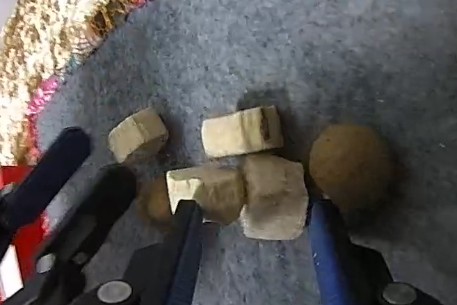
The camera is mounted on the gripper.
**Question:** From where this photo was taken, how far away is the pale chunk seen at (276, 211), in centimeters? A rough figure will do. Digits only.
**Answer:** 13

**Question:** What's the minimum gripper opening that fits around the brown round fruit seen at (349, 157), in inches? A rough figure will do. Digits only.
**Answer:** 1

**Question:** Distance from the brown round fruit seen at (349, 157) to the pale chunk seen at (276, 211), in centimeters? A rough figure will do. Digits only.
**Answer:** 3

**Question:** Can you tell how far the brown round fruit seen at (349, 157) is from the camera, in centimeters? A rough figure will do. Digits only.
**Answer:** 11

